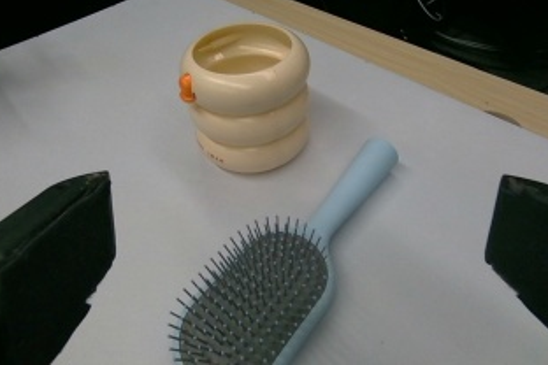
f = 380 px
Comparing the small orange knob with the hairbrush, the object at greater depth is the small orange knob.
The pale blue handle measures 2.4 cm across.
